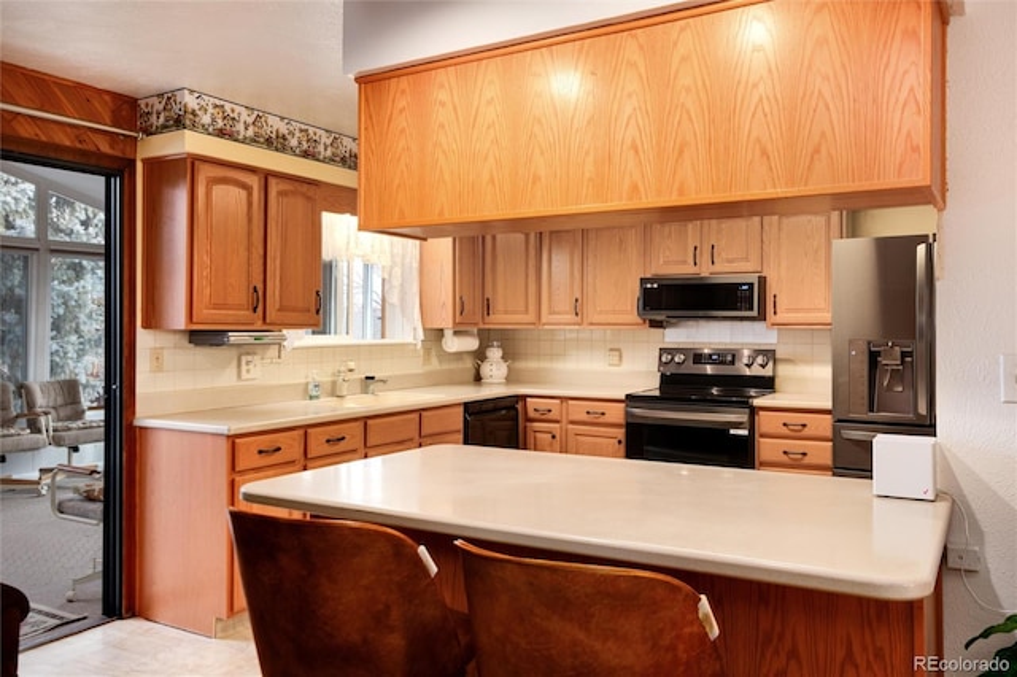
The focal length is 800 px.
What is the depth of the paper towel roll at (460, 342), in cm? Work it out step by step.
Edge pixels: (441, 341), (479, 341)
Real span: about 26.8 cm
Apparent span = 479 - 441 = 38 px
Depth = focal length * real span / apparent span = 800 * 26.8 / 38 = 564.2 cm
